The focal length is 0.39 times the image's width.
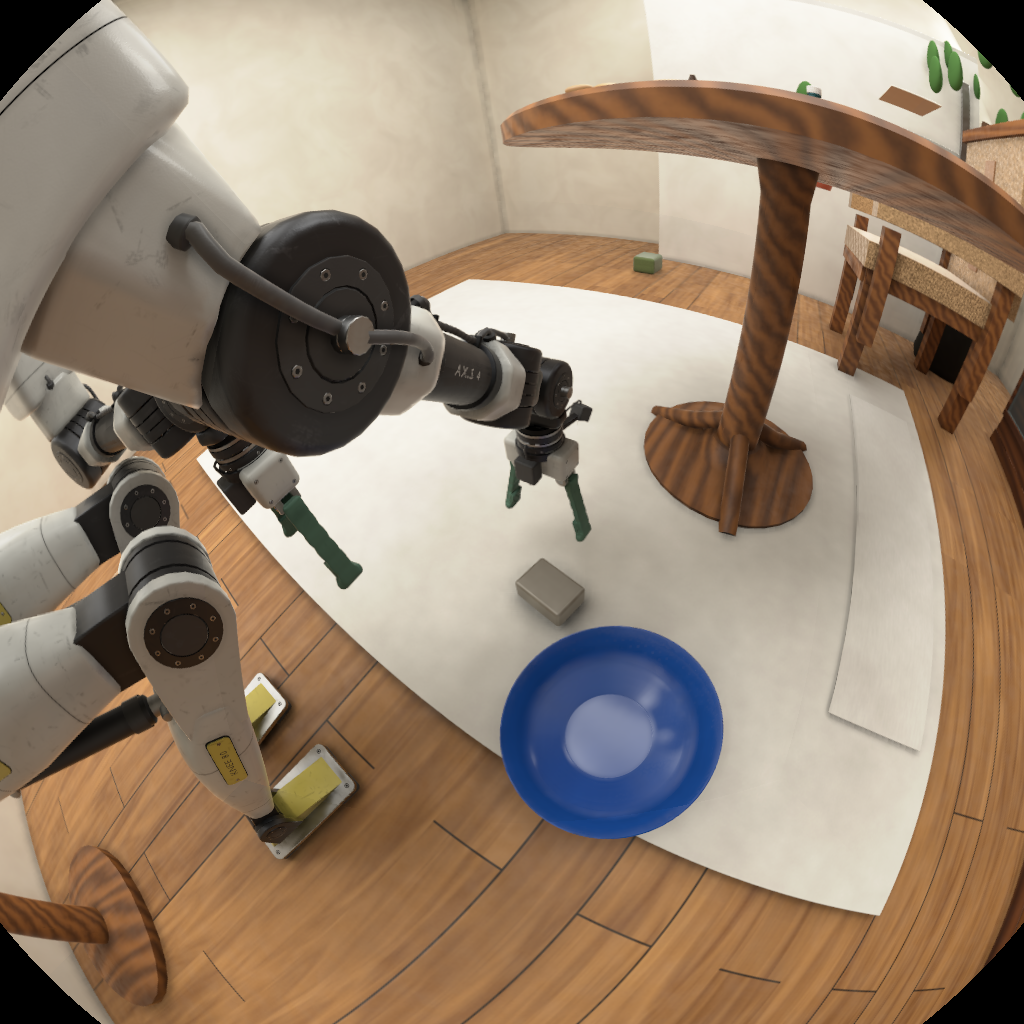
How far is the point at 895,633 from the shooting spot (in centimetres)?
48.3

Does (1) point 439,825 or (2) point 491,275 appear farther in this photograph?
(2) point 491,275

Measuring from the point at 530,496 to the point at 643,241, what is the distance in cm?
284.9

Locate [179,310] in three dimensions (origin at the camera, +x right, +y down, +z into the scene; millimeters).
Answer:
(-95, -57, 74)

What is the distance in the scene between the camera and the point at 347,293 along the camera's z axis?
12.5 cm

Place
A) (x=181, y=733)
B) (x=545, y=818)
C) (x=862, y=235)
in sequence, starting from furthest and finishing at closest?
(x=862, y=235) → (x=545, y=818) → (x=181, y=733)

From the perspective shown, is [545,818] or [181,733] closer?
[181,733]

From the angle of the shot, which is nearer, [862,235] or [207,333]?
[207,333]

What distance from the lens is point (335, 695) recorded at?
611 millimetres

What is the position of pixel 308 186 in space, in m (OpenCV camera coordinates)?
(-1.231, -1.969, 1.591)

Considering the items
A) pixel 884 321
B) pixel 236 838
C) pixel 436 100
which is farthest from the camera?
pixel 436 100

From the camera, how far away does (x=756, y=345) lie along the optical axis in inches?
23.18

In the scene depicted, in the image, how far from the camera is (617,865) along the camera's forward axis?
0.389m

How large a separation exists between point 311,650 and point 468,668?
0.329 m

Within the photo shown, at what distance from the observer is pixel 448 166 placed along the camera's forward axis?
225.6 cm

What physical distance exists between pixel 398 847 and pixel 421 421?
0.999 metres

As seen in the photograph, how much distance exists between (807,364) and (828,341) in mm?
448

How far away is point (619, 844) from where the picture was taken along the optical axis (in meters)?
0.411

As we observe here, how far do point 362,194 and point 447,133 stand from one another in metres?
0.995

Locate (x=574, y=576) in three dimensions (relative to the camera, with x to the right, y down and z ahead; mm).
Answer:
(112, 115, 696)

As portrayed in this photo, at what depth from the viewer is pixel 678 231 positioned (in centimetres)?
188.6

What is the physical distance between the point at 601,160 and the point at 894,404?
2690mm

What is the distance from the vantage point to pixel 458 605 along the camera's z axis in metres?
0.686
